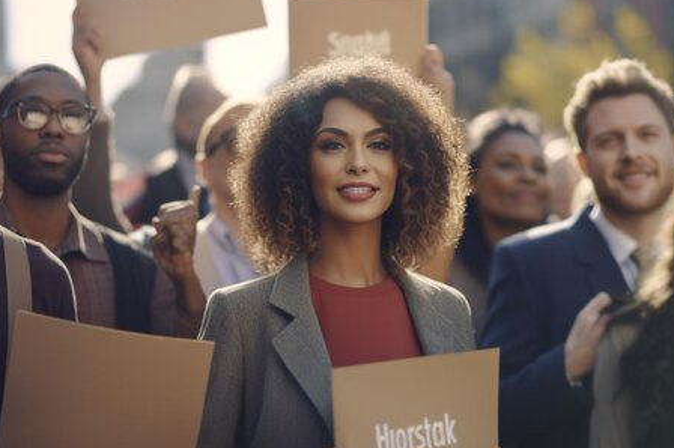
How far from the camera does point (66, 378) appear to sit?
3.35 meters

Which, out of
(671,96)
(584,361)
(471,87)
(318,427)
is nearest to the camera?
(318,427)

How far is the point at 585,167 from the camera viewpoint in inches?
206

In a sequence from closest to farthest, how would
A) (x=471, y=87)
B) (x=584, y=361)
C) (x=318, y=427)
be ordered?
(x=318, y=427)
(x=584, y=361)
(x=471, y=87)

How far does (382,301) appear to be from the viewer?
362cm

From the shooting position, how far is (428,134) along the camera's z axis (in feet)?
12.3

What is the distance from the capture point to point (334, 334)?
351 centimetres

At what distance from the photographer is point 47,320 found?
3.34 m

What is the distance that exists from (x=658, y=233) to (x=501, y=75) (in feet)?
153

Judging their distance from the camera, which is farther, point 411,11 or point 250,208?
point 411,11

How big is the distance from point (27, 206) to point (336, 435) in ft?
5.92

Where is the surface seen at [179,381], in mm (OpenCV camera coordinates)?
(-369, 369, 3324)

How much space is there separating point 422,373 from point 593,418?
1.30 m

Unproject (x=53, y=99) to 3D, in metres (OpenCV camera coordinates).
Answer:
(-0.92, -0.40, 4.60)

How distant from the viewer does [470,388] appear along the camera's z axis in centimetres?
339

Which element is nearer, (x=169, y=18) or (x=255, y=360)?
(x=255, y=360)

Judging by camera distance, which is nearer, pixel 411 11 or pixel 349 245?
pixel 349 245

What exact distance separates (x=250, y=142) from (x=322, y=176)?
30cm

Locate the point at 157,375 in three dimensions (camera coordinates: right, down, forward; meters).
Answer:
(-0.42, 0.36, 3.34)

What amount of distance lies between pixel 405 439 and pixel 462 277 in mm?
2384

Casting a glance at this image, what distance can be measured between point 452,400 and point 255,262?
724mm

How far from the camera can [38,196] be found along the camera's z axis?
455 cm

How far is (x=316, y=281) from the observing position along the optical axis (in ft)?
11.9
